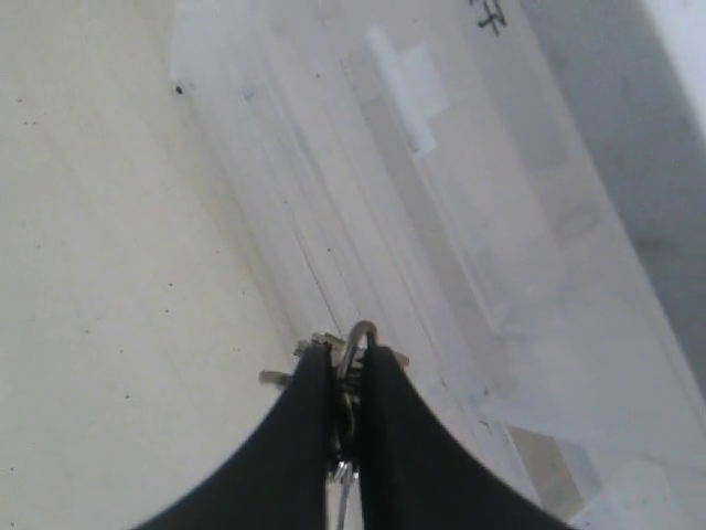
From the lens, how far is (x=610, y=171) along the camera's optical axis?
80 mm

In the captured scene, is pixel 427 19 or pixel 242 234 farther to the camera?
pixel 242 234

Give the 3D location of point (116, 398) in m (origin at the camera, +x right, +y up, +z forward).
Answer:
(-0.106, -0.070, 0.247)

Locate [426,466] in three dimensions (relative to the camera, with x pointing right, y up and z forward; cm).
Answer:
(1.0, -3.0, 7.4)

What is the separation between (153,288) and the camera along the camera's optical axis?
0.850 ft

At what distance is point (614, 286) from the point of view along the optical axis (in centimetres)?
9.4

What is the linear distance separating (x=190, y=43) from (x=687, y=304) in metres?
0.224

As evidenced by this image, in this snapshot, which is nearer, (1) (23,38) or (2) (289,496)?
(2) (289,496)

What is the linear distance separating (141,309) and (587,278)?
0.697ft

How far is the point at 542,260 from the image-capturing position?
0.110 meters

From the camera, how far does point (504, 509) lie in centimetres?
6.3

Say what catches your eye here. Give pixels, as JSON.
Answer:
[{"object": "keys", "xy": [357, 334]}]

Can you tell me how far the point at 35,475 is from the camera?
232 millimetres

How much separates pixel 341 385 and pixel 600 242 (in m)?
0.051

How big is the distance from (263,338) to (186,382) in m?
0.041

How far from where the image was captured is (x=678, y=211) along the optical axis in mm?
73

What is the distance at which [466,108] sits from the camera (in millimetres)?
109

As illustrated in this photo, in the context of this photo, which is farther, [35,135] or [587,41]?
[35,135]
